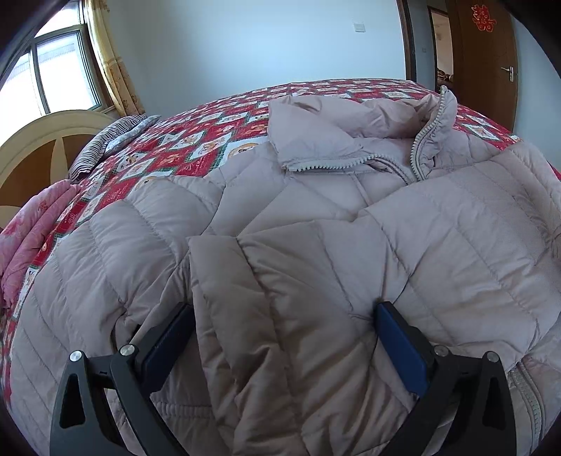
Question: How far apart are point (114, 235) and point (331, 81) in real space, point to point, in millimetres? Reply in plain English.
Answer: Looks like 1091 mm.

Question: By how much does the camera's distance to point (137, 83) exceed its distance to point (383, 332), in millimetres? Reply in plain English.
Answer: Looks like 1221 mm.

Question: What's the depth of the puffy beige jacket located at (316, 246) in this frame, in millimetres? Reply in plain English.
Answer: Its depth is about 106 mm.

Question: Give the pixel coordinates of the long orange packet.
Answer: There isn't a long orange packet in this view.

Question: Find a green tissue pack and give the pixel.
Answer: I can't answer that: there isn't a green tissue pack in the photo.

